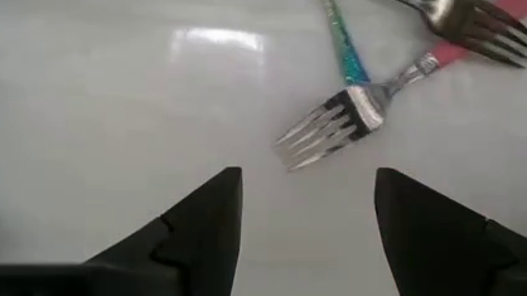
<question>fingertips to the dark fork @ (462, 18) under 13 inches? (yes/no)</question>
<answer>Yes.</answer>
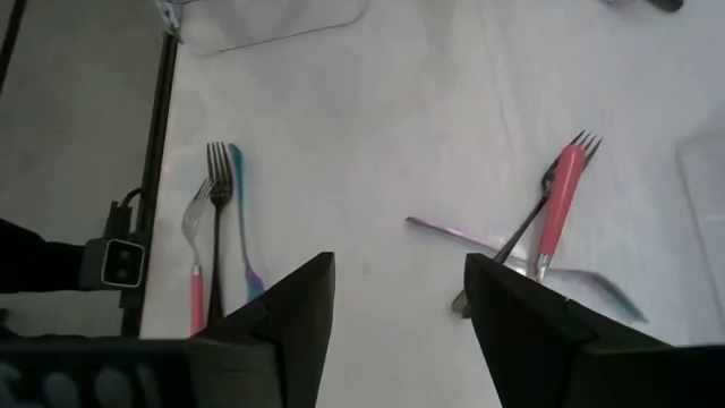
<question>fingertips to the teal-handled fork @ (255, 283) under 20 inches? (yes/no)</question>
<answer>Yes.</answer>
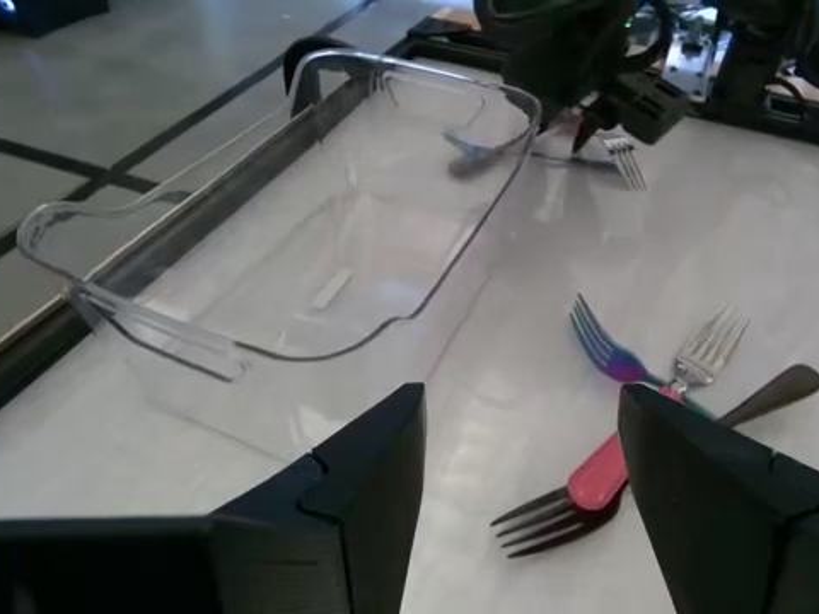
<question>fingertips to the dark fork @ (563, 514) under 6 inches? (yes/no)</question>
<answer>No.</answer>
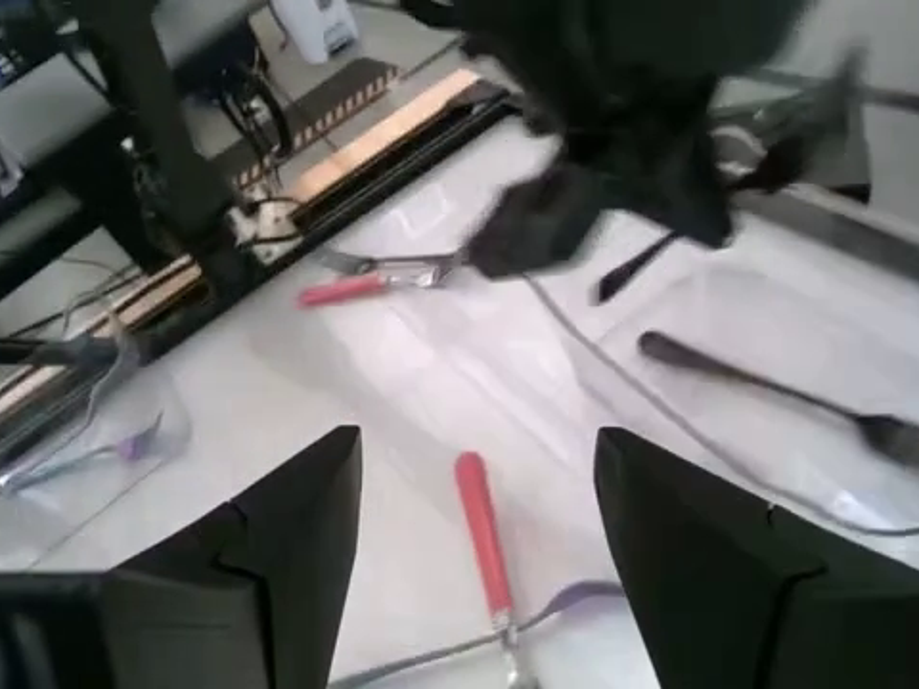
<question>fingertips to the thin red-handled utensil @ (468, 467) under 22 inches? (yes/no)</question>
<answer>Yes.</answer>
